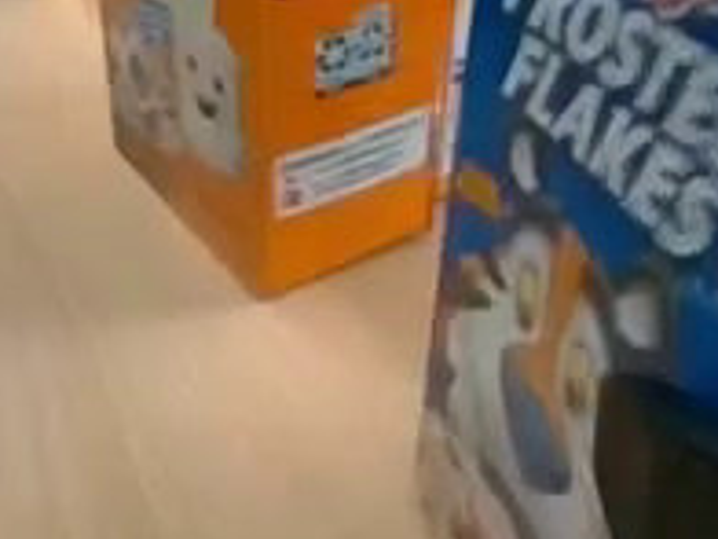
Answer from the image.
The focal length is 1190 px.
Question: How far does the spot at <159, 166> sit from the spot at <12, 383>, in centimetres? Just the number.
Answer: 6.4

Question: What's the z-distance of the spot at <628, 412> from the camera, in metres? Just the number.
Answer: 0.104

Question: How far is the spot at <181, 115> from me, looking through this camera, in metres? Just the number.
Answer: 0.239

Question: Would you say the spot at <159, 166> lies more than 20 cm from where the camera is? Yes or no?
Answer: Yes

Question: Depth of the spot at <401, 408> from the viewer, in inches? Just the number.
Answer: 8.6

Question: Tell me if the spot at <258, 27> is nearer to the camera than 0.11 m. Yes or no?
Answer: No

